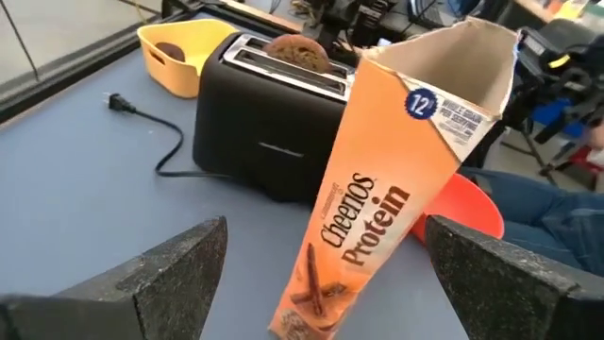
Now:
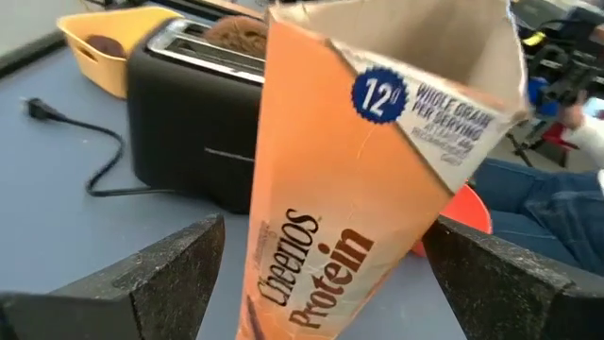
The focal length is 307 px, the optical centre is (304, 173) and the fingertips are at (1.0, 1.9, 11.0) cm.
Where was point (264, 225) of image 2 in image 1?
[335, 185]
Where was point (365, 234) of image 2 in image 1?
[405, 189]
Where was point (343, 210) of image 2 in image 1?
[392, 173]
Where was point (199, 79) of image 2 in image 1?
[261, 85]
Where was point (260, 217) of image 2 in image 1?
[332, 180]
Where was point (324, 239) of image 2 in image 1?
[376, 193]
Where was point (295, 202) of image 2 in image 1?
[361, 168]
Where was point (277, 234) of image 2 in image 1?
[344, 191]
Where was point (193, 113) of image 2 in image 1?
[253, 112]
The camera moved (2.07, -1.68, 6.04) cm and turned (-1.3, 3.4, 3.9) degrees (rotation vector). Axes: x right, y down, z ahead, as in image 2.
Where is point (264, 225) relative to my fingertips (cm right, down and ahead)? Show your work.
In image 1: (335, 185)
Lens distortion: small
With the camera's turn undone = (335, 185) rotated by (1.3, -3.4, -3.9) degrees = (317, 176)
Parallax in x = 317 - 264 = 53 px
Pixels from centre = 317 - 304 = 13 px
Depth = (focal length × move right - pixels from centre × move ahead) / parallax = (307 × 2.07 - 13 × 6.04) / 53 = (635.49 - 78.52) / 53 = 556.97 / 53 = 10.5 cm
Right of the camera = (x - centre x) × depth / focal length = (264 - 304) × 10.5 / 307 = -1.4 cm
Down from the camera = (y - centre y) × depth / focal length = (225 - 173) × 10.5 / 307 = 1.8 cm
From the fingertips = (right, down, depth) - fingertips = (-1.4, 1.8, 10.5) - (1.0, 1.9, 11.0) = (-2.4, -0.1, -0.5) cm
Would closing now pinch that exact spot? maybe
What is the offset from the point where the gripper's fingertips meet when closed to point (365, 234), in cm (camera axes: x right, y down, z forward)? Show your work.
In image 1: (405, 189)
Lens distortion: small
With the camera's turn undone = (405, 189) rotated by (1.3, -3.4, -3.9) degrees = (386, 176)
Parallax in y = 176 - 234 = -58 px
Pixels from centre = 176 - 173 = 3 px
Depth = (focal length × move down - pixels from centre × move ahead) / parallax = (307 × (-1.68) - 3 × 6.04) / (-58) = (-515.76 - 18.12) / (-58) = -533.88 / (-58) = 9.2 cm
Right of the camera = (x - centre x) × depth / focal length = (365 - 304) × 9.2 / 307 = 1.8 cm
Down from the camera = (y - centre y) × depth / focal length = (234 - 173) × 9.2 / 307 = 1.8 cm
From the fingertips = (right, down, depth) - fingertips = (1.8, 1.8, 9.2) - (1.0, 1.9, 11.0) = (0.8, -0.1, -1.8) cm
Would closing now pinch that exact spot? yes
